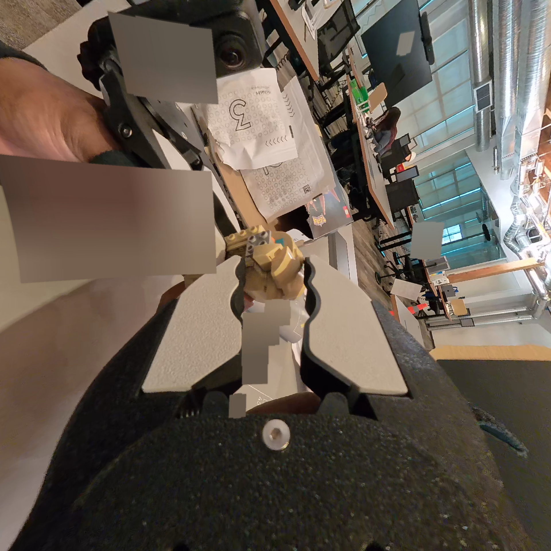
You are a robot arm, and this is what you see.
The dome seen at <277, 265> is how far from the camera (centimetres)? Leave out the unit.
12.3
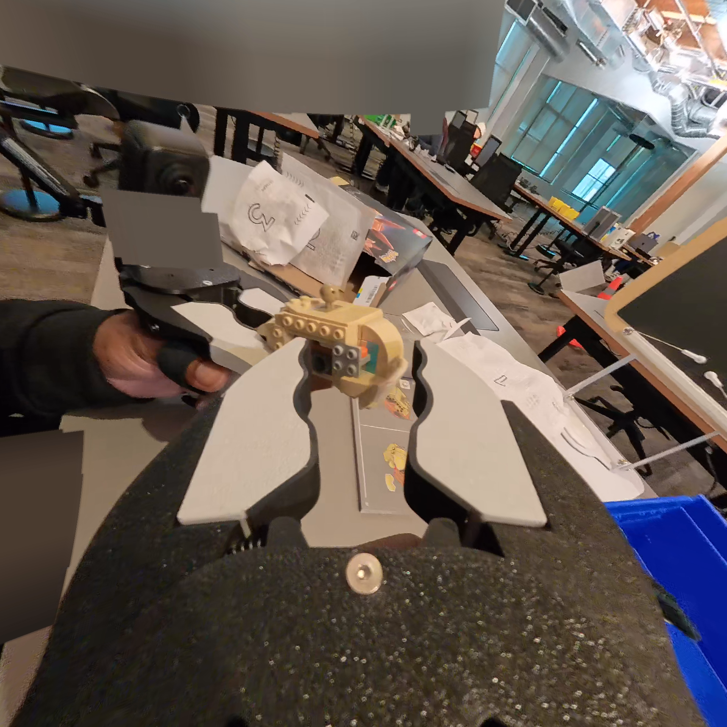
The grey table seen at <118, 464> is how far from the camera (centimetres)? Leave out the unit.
23.7
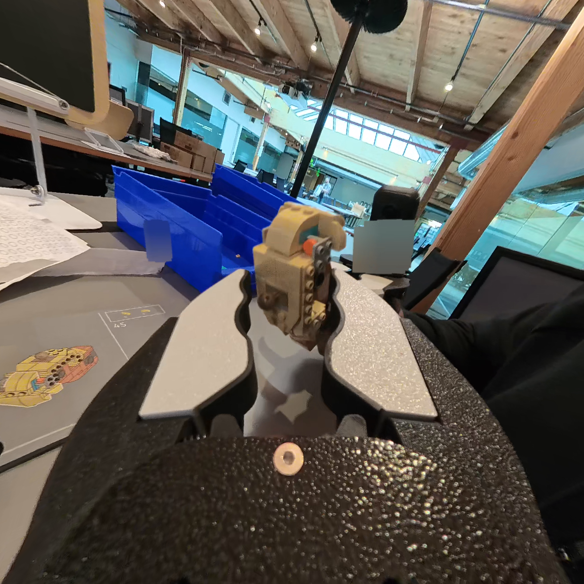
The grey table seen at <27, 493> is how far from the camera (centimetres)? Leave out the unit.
12.9
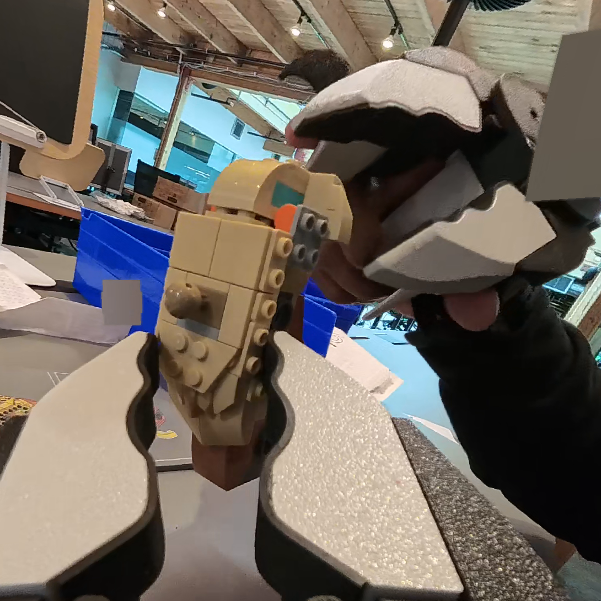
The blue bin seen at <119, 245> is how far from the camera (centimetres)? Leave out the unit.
48.3
